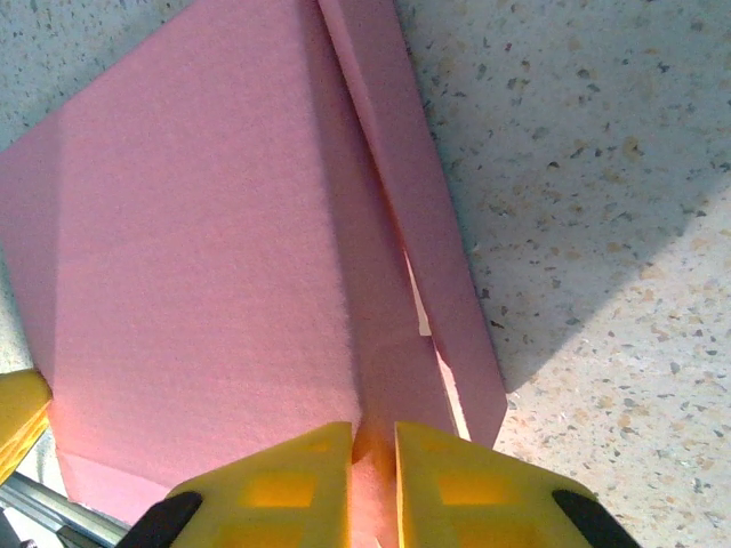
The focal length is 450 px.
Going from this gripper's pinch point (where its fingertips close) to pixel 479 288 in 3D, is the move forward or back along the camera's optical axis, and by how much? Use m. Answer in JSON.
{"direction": "forward", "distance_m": 0.037}

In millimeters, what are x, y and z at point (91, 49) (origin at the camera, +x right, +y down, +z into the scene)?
(-106, -88, 170)

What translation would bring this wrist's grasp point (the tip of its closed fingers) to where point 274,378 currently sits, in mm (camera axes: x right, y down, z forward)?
(-23, -11, 14)

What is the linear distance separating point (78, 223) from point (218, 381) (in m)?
0.085

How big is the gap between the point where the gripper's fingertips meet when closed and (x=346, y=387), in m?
0.013

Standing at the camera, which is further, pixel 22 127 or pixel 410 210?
pixel 22 127

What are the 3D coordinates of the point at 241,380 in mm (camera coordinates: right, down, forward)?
(-32, 26, 115)

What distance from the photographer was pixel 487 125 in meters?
0.111

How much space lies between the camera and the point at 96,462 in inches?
7.06

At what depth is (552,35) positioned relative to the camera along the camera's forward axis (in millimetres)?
97

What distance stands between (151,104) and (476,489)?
0.123 metres

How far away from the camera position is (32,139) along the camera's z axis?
16.1cm

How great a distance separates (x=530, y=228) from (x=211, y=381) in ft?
0.312

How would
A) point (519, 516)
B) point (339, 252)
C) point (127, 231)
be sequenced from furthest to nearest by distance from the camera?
point (127, 231), point (339, 252), point (519, 516)

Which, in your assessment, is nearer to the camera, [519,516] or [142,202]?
[519,516]

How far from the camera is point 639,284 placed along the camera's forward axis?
10.9cm

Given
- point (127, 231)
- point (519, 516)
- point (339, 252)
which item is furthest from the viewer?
point (127, 231)

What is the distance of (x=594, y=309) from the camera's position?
0.116 meters

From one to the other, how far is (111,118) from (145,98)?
2.0cm

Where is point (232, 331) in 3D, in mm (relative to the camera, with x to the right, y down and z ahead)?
(-34, 13, 113)

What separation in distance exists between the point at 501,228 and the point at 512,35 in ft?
0.152

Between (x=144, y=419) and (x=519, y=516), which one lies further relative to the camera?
(x=144, y=419)

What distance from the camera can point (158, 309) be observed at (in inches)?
5.23

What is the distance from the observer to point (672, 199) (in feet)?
0.323

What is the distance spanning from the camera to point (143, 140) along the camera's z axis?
0.126 m

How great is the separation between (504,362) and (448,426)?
0.105ft

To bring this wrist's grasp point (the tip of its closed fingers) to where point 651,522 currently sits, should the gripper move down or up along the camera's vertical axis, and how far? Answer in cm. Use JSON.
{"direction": "down", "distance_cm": 3.8}
